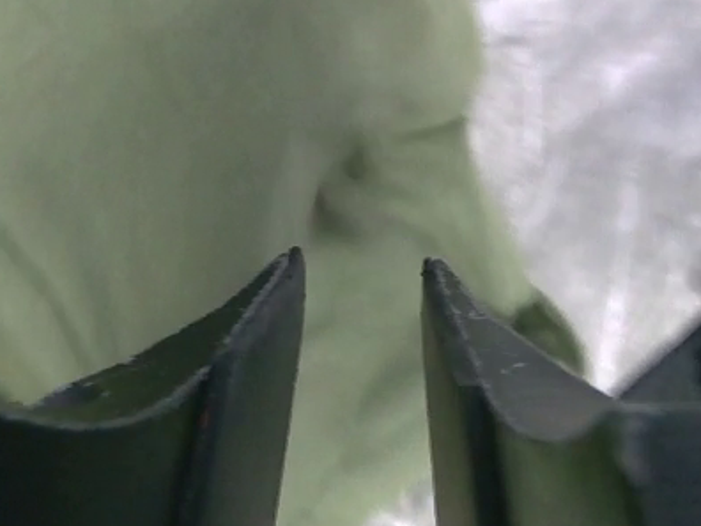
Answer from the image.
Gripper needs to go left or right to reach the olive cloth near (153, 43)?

Left

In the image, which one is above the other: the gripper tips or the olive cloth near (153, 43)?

The olive cloth near (153, 43)

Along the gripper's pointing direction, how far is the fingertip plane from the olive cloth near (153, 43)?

3.9 centimeters

